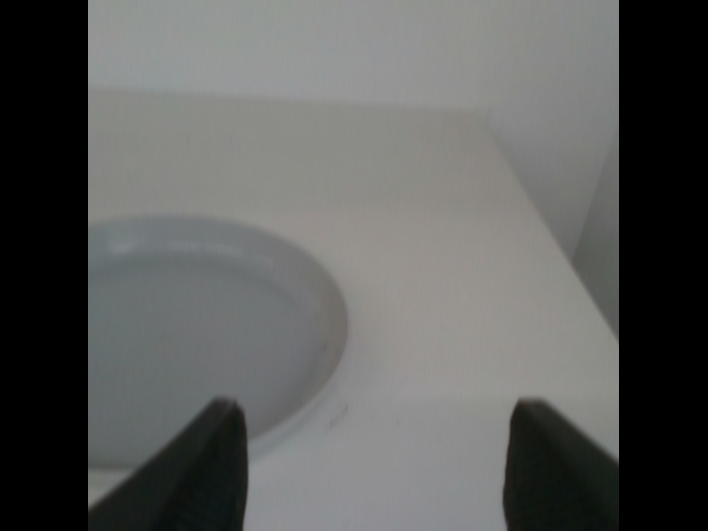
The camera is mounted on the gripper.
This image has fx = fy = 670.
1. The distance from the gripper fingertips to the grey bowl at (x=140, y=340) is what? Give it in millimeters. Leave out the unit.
241
